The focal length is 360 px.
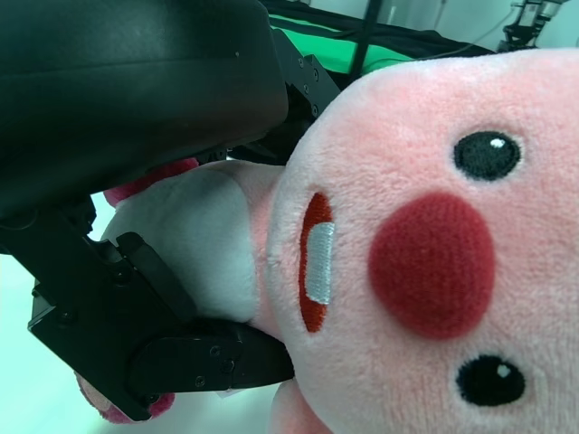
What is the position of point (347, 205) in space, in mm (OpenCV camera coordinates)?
(11, -2, 72)

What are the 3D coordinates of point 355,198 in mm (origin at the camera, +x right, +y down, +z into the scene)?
(12, -4, 72)

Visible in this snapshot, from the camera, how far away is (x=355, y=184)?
7.2cm

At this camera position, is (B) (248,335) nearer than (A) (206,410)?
Yes

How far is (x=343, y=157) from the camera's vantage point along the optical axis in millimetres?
73

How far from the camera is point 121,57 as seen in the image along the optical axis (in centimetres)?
6.1

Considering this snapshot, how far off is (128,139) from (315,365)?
57 millimetres

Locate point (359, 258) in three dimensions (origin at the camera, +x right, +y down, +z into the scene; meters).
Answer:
(0.013, 0.008, 0.070)

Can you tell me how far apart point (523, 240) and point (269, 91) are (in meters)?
0.06

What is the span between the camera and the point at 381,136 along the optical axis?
72mm

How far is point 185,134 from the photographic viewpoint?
7.0cm

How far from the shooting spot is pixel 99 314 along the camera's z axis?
0.253ft

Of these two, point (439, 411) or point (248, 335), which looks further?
point (248, 335)

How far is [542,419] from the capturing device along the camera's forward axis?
60 mm

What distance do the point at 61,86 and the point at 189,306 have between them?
0.05 metres

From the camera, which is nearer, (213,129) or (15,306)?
(213,129)

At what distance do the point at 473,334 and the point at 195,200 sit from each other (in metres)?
0.07

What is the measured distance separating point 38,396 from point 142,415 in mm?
150

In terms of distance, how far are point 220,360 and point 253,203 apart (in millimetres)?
40

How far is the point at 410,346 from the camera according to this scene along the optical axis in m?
0.07

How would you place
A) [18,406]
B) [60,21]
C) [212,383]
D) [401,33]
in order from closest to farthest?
1. [60,21]
2. [212,383]
3. [18,406]
4. [401,33]

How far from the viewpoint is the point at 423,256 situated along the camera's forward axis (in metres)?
0.06

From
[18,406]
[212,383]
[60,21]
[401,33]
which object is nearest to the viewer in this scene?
[60,21]
